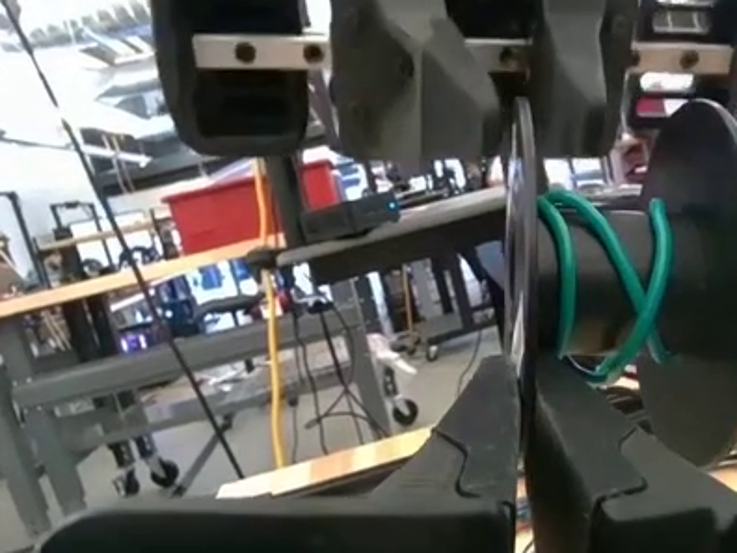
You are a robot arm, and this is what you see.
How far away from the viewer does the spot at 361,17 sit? approx. 16.6 cm
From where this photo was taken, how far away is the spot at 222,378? approx. 270.4 cm
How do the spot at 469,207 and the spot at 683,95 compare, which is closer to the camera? the spot at 683,95
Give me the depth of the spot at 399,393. approx. 289.9 cm
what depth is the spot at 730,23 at approx. 18.2 cm
